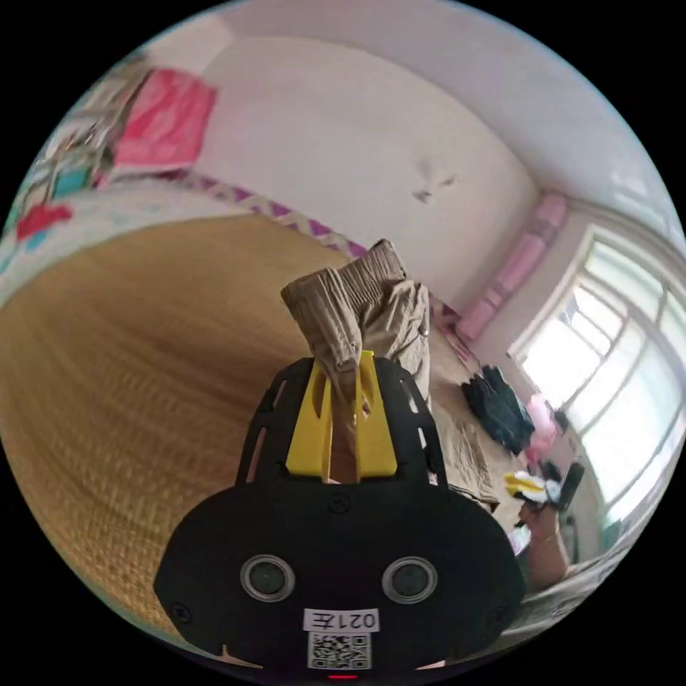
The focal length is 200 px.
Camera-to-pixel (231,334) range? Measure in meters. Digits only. 0.49
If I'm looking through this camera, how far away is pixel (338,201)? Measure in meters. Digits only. 1.92
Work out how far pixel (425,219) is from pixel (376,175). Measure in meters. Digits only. 0.79
